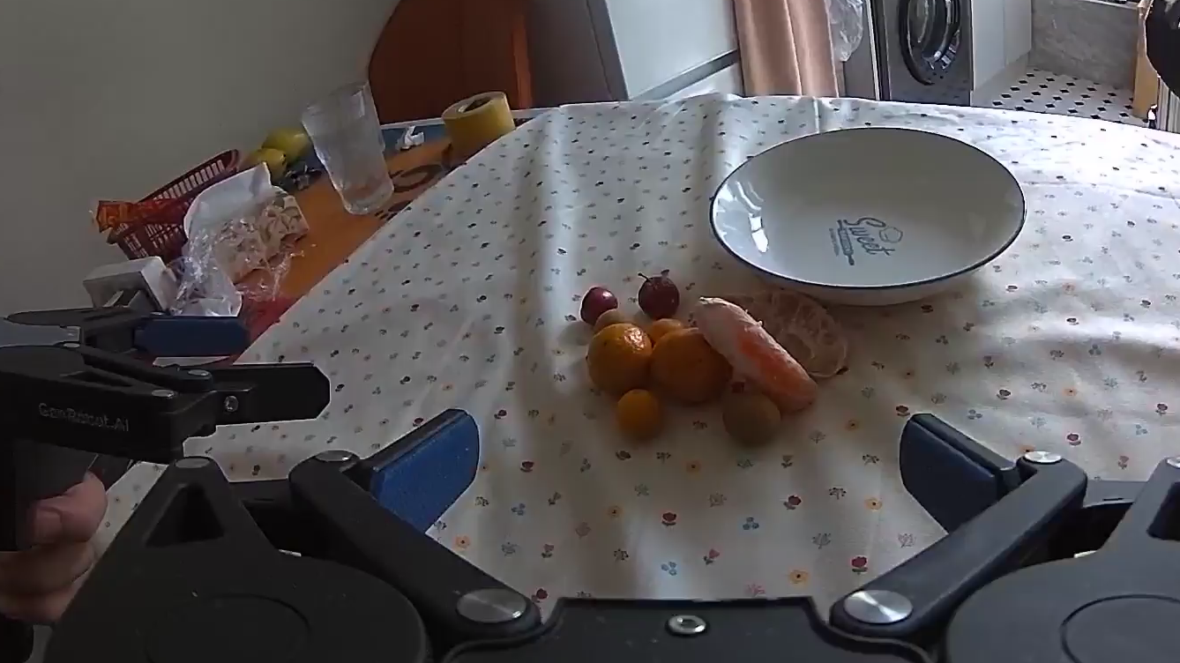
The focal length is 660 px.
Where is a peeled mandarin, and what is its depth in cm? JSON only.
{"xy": [756, 352], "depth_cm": 30.8}
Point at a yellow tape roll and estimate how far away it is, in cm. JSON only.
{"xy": [478, 122], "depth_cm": 71.0}
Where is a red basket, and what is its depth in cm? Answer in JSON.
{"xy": [174, 202], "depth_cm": 66.0}
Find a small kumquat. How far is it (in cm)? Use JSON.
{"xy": [638, 413], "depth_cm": 32.1}
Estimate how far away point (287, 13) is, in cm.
117.5
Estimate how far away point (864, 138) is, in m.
0.490
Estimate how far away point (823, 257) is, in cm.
42.2
